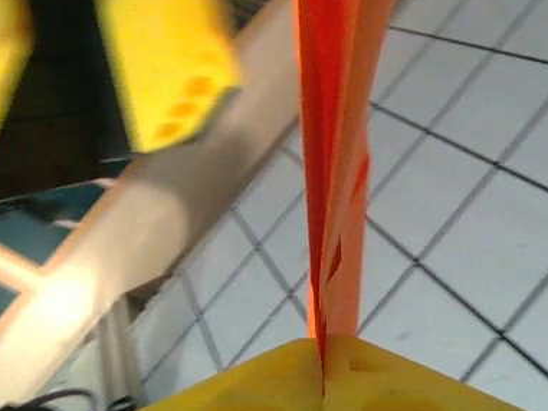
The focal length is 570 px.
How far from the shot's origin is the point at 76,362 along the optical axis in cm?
79.3

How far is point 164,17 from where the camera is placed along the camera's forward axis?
6.13 inches

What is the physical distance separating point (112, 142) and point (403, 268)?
1.025 ft

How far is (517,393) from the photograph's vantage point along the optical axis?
336 mm

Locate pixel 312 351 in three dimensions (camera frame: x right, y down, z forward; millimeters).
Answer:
(6, 21, 86)

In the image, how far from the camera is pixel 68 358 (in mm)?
821

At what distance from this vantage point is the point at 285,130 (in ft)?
2.460

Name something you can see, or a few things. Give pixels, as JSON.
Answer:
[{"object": "thin folded layers", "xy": [345, 25]}]

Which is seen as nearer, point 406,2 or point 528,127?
point 528,127

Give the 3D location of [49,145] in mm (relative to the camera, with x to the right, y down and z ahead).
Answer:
(-73, -20, 188)

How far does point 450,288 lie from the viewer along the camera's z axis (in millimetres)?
412

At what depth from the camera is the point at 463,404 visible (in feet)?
0.225

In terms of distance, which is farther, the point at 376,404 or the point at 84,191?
the point at 84,191

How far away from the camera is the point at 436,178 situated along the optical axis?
1.584 feet

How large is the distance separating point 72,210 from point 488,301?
0.545 metres

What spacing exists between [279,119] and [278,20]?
13.5 cm

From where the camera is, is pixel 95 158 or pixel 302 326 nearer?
pixel 95 158
